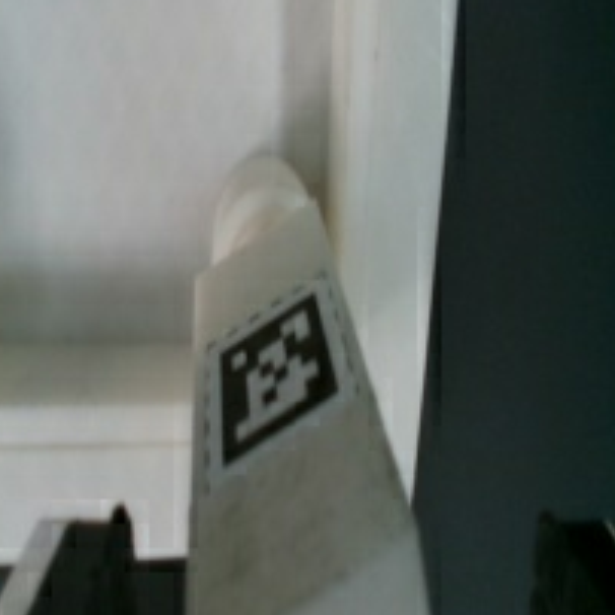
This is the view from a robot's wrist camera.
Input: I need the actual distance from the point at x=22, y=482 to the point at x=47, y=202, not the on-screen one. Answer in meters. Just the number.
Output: 0.046
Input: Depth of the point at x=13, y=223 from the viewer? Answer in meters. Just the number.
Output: 0.142
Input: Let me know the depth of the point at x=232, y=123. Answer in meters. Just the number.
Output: 0.147
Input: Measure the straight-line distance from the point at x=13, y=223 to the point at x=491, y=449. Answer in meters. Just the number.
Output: 0.171
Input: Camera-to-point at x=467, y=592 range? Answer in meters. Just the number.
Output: 0.198
